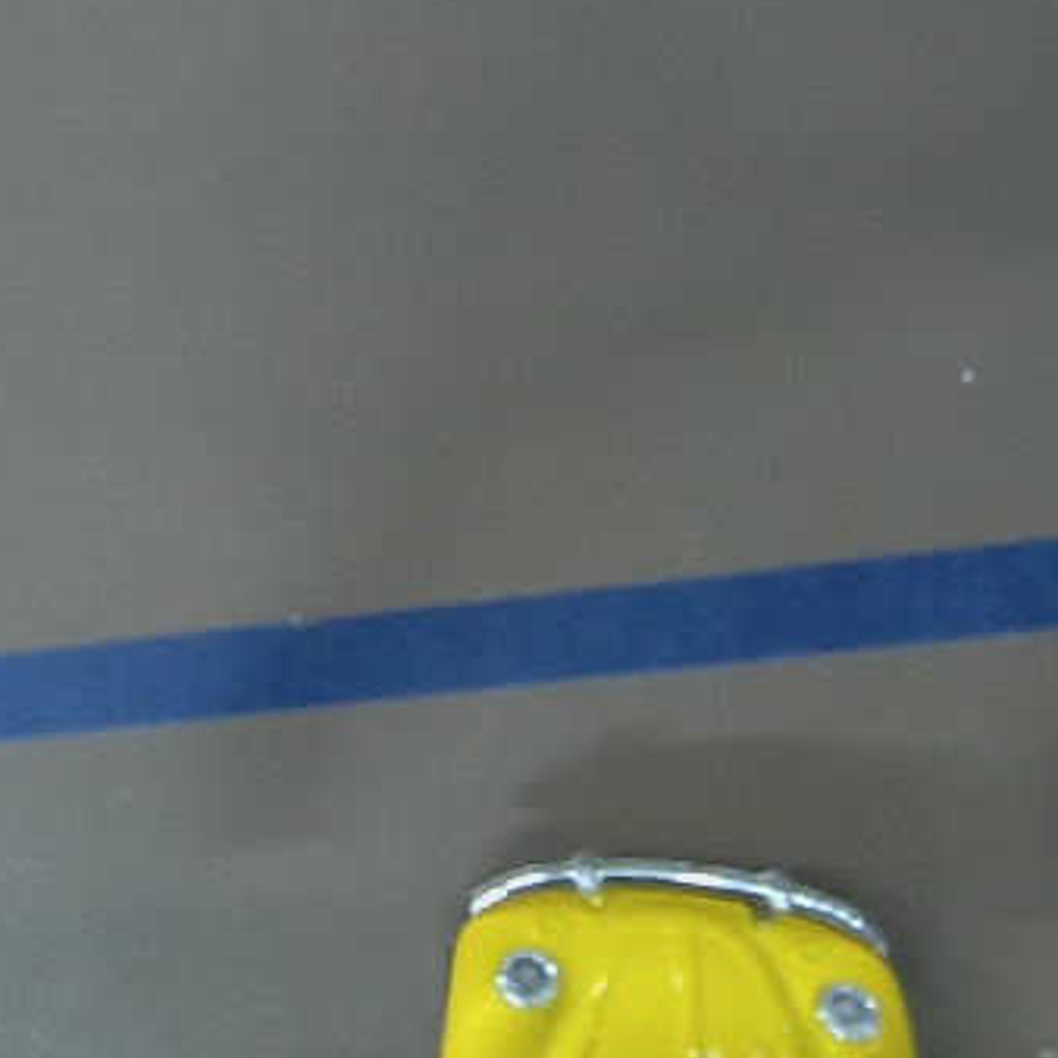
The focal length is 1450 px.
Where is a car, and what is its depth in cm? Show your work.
Location: (602, 971)
Edge pixels: (452, 968), (890, 968)
Span in pixels = 890 - 452 = 438 px
True span ≈ 4.4 cm
Distance from the camera = focal length * true span / span in pixels = 1450 * 4.4 / 438 = 14.6 cm
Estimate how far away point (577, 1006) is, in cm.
14.3
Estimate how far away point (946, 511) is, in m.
0.154
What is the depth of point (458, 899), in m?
0.165
